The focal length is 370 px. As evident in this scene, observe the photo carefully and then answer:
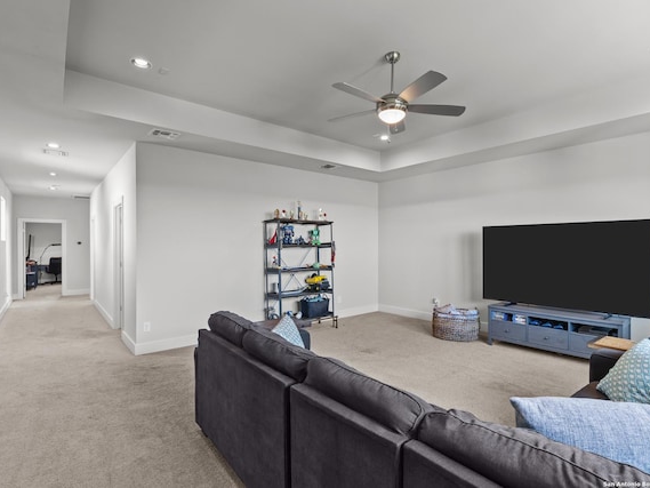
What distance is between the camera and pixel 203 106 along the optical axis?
13.9ft

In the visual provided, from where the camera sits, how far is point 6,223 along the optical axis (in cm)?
768

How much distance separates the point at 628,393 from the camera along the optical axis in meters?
1.78

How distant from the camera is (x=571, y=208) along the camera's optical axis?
4.52 m

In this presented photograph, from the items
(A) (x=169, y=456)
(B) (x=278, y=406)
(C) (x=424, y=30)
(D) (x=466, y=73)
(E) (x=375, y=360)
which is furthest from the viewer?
(E) (x=375, y=360)

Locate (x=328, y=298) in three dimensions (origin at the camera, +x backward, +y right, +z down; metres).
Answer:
(-6.14, 0.06, 0.91)

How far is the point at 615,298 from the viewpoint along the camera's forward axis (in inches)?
153

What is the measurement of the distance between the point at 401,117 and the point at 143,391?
10.7 feet

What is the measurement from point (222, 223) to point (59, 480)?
3.43 m

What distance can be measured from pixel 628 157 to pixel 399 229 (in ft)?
11.1

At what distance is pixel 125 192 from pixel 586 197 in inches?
232

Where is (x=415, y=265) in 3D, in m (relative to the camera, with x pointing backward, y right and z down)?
(-6.34, 1.56, 0.37)

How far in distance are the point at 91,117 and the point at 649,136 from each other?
581 cm

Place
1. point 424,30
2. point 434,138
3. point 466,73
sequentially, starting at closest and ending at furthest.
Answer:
1. point 424,30
2. point 466,73
3. point 434,138

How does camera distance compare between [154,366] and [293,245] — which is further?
[293,245]

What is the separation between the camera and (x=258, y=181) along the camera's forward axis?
5.52 m

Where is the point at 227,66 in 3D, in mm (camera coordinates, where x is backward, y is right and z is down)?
(-3352, -866, -1585)

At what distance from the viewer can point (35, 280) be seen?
37.0 ft

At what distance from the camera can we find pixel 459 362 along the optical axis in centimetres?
398

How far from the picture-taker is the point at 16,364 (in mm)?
4126

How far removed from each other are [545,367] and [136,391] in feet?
13.0

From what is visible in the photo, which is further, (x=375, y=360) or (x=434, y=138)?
(x=434, y=138)
